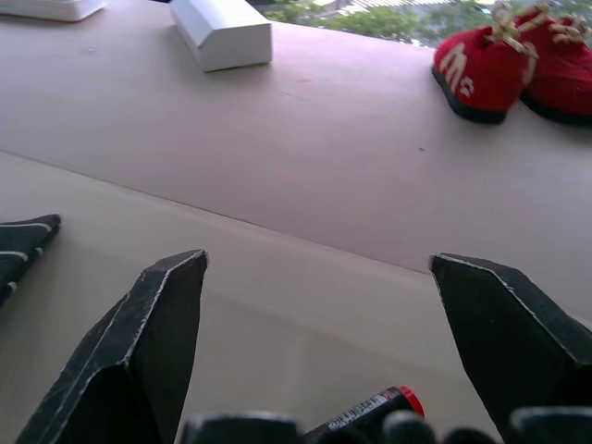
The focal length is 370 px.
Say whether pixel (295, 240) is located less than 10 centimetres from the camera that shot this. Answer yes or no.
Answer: No
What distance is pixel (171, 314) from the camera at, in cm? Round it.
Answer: That's 7 centimetres.
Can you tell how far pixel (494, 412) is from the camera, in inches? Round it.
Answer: Close to 3 inches.
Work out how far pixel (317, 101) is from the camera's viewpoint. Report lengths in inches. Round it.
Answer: Close to 14 inches.
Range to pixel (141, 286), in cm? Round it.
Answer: Looks like 7 centimetres.
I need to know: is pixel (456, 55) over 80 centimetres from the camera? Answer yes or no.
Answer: No
